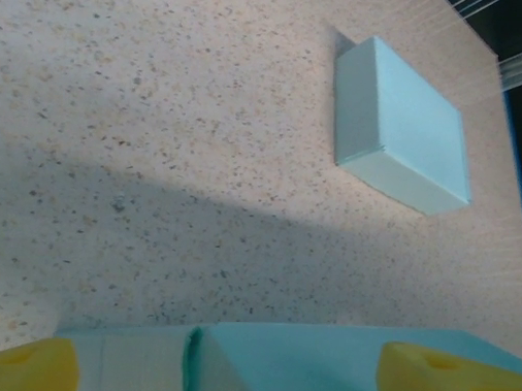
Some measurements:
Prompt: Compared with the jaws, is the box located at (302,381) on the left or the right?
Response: right

